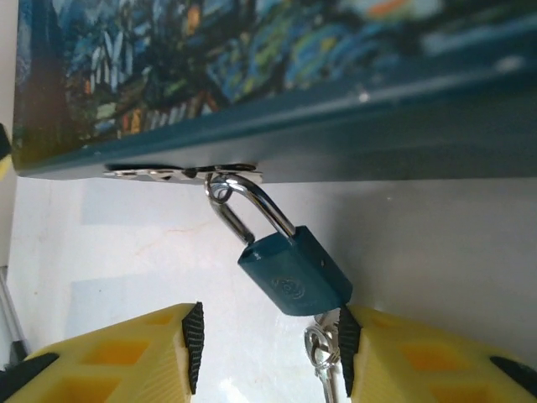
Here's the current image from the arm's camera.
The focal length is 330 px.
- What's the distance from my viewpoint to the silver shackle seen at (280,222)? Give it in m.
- 0.087 metres.
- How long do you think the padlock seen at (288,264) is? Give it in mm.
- 52 millimetres.
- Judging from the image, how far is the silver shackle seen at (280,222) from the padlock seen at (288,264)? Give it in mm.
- 12 millimetres.
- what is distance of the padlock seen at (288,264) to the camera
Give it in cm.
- 9.0 centimetres.
